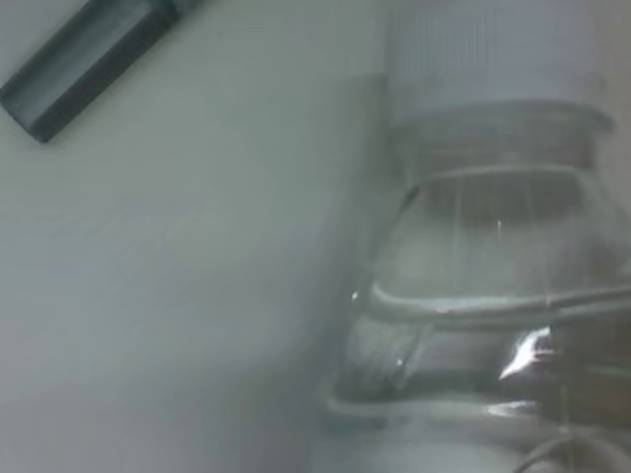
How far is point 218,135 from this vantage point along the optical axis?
20.3cm

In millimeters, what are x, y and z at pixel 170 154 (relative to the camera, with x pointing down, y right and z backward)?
(-14, -25, -201)

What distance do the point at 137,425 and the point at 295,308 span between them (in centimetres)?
3.3

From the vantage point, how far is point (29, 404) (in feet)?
0.635

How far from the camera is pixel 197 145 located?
202 millimetres

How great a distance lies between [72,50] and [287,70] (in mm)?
38

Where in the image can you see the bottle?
(531,358)

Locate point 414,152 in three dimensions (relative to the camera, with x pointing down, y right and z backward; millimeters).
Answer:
(-14, 16, -191)

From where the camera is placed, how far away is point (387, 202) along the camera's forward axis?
20.4 centimetres

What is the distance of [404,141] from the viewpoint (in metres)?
0.193

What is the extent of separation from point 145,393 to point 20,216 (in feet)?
0.122

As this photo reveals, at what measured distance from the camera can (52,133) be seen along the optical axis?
194 millimetres

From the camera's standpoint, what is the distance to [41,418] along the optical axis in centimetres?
19.4

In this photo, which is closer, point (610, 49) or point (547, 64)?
point (547, 64)

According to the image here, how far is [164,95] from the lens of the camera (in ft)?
0.664

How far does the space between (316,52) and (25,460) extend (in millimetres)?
86
